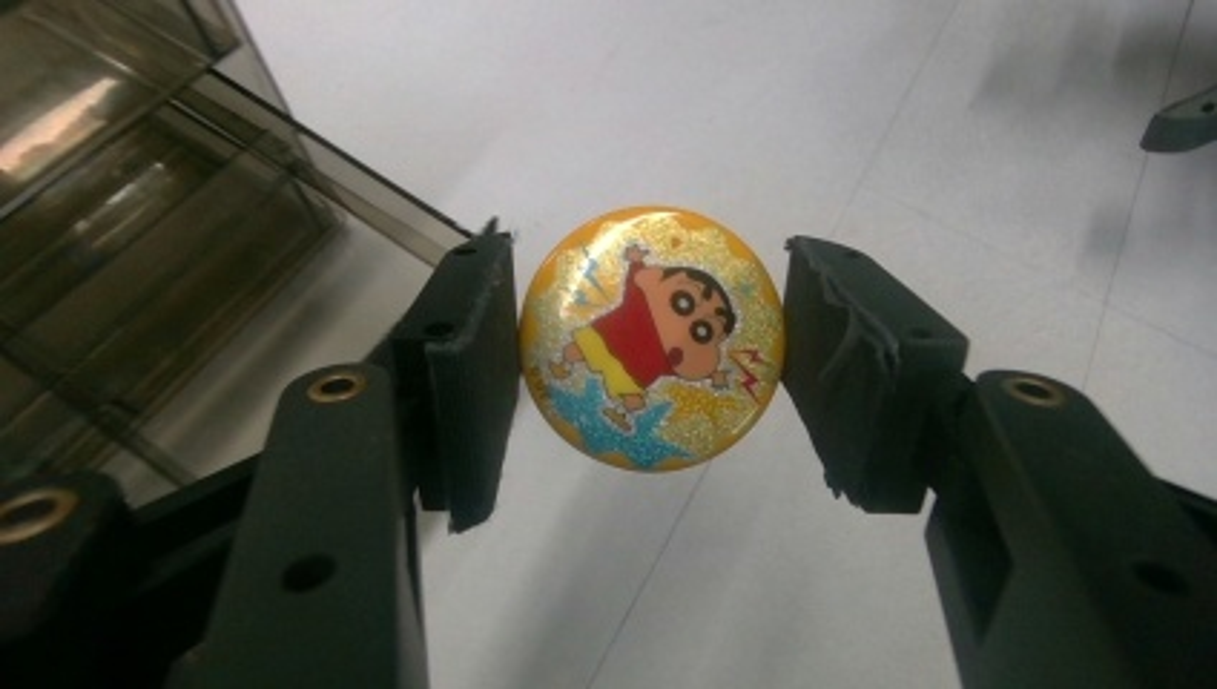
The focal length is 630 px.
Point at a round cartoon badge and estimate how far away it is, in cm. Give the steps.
Pixel: (652, 337)
Endpoints: (520, 338), (782, 338)
Apparent size = 782 - 520 = 262 px
Real size ≈ 4.0 cm
Depth = focal length × real size / apparent size = 630 × 4.0 / 262 = 9.6 cm
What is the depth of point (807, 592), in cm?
16.4
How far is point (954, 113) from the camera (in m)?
0.250
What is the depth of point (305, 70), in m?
0.234
